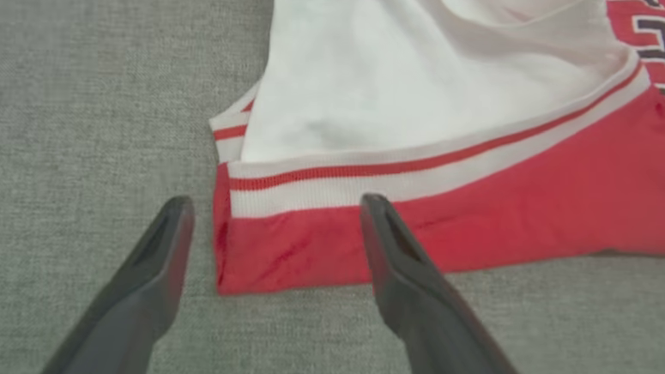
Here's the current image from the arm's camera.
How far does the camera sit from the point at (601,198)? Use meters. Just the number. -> 0.160
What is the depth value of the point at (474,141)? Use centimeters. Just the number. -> 14.8
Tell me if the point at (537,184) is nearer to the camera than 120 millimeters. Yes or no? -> no
